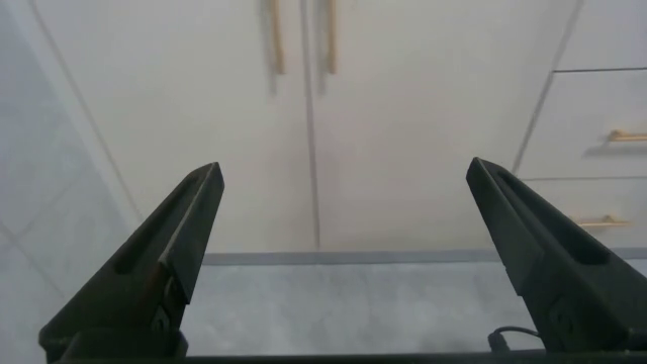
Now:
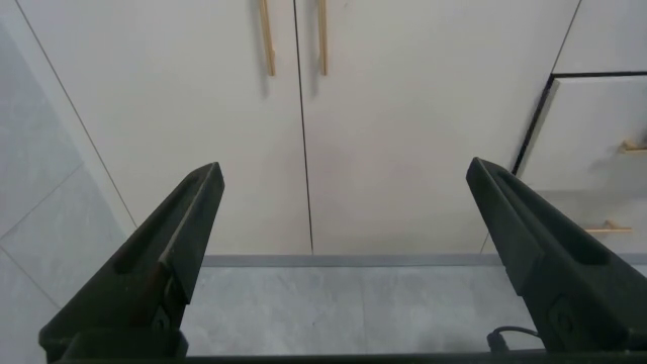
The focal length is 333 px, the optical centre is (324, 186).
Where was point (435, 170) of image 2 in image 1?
[438, 167]
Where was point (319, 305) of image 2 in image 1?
[324, 303]
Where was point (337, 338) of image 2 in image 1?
[342, 334]
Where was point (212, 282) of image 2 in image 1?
[217, 281]
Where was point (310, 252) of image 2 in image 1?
[314, 249]
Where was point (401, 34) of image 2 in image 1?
[406, 34]
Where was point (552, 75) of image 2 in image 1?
[553, 71]
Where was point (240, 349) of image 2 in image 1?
[246, 346]
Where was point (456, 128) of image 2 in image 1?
[459, 126]
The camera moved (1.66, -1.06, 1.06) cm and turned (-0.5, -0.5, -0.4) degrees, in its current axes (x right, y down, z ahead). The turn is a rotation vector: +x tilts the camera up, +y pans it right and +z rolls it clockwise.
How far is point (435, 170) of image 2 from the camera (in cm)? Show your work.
Same point in image 1: (438, 167)
Lens distortion: small
Without the rotation = (438, 167) rotated by (0.5, 0.5, 0.4) degrees = (441, 165)
Shift in x = 441 − 435 = 6 px, too small to triangulate
Depth ≈ 63.5 cm
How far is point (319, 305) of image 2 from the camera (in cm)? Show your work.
Same point in image 1: (324, 303)
Lens distortion: small
Without the rotation = (324, 303) rotated by (0.5, 0.5, 0.4) degrees = (326, 300)
Shift in x = 326 − 319 = 7 px, too small to triangulate
Depth ≈ 80.5 cm
